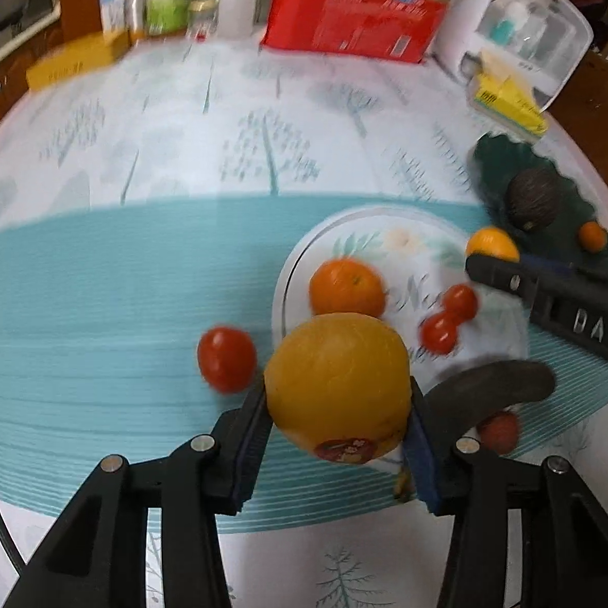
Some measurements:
At a constant speed, which of the yellow fruit at column 336, row 382 or the big orange at column 342, row 286 would the camera reach sooner if heading straight for it? Answer: the yellow fruit
Which way should the camera pan to push the dark green wavy-edged fruit plate at column 500, row 158 out of the frame as quickly as possible: left or right? Answer: left
Of the big orange at column 342, row 286 and the yellow fruit at column 336, row 382, is the yellow fruit at column 336, row 382 the one that isn't nearer the camera? Answer: no
If you crop this photo a little at a time from the top edge, which of the yellow fruit at column 336, row 382 or the big orange at column 342, row 286 gets cut off first? Answer: the big orange
If pixel rows were numbered from the bottom of the photo upward, which of the yellow fruit at column 336, row 382 or the big orange at column 342, row 286 would sit on a lower-numbered row? Answer: the yellow fruit
